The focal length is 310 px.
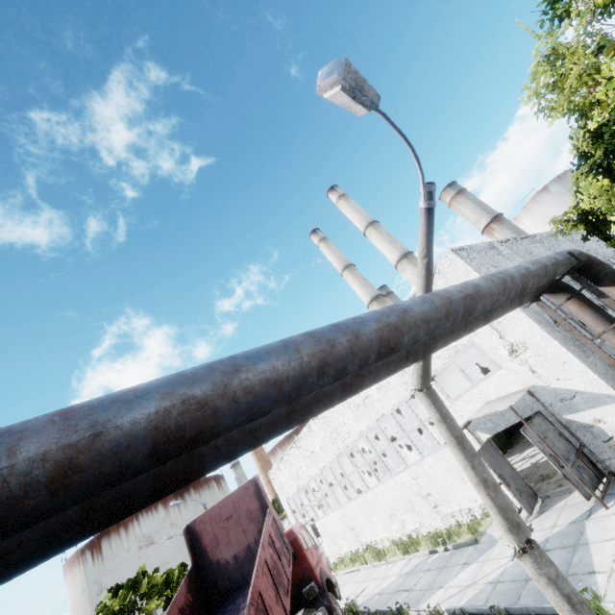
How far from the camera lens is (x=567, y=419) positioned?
930cm

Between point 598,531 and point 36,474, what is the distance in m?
10.9

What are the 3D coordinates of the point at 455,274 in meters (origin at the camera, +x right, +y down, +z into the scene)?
(5.34, -1.19, 11.07)

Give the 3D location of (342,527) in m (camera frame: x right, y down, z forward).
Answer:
(2.32, 14.54, 20.36)

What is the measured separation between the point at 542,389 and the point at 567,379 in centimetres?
79

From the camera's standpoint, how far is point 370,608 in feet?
37.9

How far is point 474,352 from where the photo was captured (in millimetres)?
29578

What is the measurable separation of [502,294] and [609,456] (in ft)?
25.5

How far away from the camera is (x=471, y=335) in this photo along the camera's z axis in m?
11.1

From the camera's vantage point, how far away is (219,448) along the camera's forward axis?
292cm

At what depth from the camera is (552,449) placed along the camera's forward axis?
8.45 metres

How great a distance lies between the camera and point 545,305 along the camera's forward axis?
8.13m

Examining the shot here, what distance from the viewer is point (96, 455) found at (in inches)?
69.1

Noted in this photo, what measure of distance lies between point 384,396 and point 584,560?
28.5ft

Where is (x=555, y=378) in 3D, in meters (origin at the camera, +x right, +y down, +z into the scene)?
(7.54, 2.14, 9.33)

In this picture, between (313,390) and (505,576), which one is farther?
(505,576)

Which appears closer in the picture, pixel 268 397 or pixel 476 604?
pixel 268 397

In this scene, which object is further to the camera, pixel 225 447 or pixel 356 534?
pixel 356 534

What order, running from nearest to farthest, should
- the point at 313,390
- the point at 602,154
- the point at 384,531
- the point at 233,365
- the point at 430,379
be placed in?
the point at 233,365 < the point at 313,390 < the point at 430,379 < the point at 602,154 < the point at 384,531

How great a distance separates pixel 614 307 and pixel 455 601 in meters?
8.76

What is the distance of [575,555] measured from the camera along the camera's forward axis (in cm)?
703

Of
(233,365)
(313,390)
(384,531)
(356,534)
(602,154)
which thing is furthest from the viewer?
(356,534)

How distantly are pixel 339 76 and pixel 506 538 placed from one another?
25.8ft
